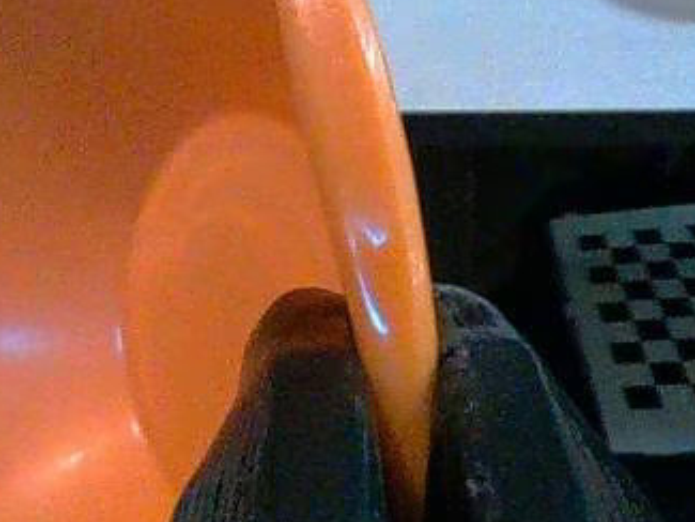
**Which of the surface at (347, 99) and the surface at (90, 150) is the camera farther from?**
The surface at (90, 150)

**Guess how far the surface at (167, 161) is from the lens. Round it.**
18 cm

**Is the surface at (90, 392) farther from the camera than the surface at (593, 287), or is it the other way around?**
The surface at (593, 287)

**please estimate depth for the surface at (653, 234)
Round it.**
99 cm

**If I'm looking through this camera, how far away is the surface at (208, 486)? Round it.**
6 cm

